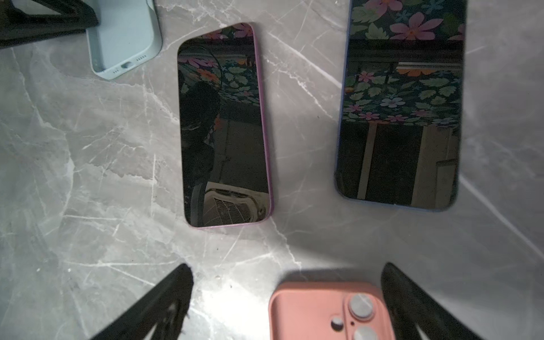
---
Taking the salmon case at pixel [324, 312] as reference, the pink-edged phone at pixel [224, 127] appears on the left side in the photo.
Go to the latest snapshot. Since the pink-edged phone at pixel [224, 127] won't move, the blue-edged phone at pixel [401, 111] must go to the left in the image to meet it.
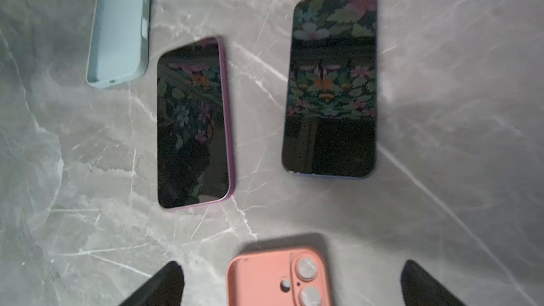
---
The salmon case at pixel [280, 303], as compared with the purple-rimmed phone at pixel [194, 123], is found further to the right in the image.
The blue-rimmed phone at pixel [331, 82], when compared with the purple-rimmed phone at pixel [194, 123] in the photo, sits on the right.
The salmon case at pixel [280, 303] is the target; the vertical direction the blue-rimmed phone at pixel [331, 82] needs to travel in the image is down.
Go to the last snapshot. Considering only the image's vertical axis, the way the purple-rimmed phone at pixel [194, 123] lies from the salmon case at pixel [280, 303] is up.
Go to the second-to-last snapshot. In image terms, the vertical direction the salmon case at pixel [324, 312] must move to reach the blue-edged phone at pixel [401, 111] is up.
